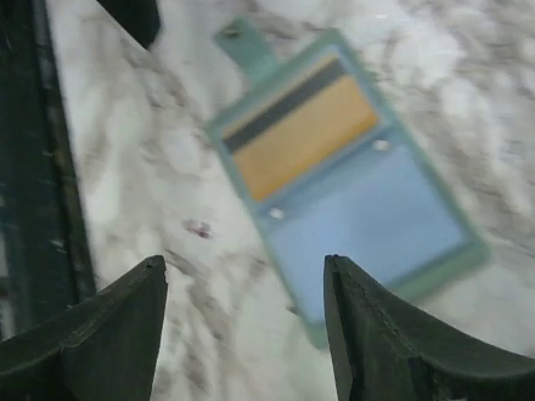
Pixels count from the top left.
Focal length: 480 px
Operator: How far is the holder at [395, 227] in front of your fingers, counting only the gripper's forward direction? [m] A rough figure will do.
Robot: 0.08 meters
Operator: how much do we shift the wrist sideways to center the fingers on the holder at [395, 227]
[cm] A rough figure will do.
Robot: right by 8 centimeters
